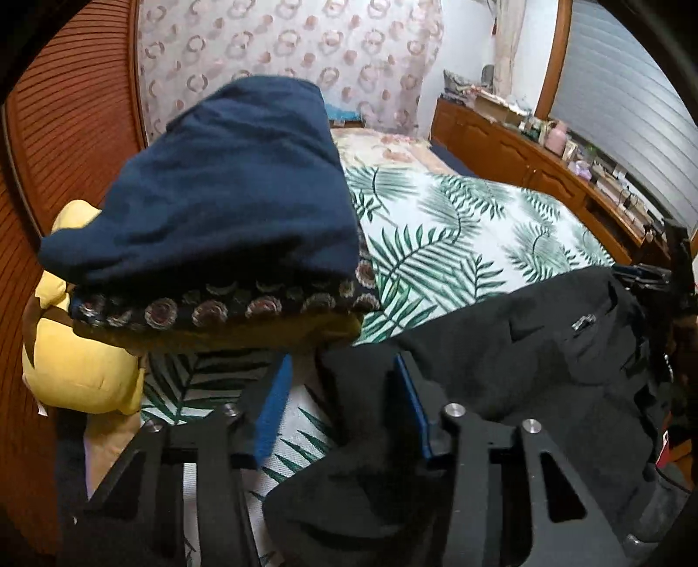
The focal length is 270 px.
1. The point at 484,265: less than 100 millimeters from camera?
No
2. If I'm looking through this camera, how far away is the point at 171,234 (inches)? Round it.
4 inches
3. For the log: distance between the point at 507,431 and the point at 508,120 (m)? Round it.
2.02 meters
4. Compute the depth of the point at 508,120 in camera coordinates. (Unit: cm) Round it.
127 centimeters
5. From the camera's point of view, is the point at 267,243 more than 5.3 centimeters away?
Yes
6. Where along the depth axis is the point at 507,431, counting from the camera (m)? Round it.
0.07 meters
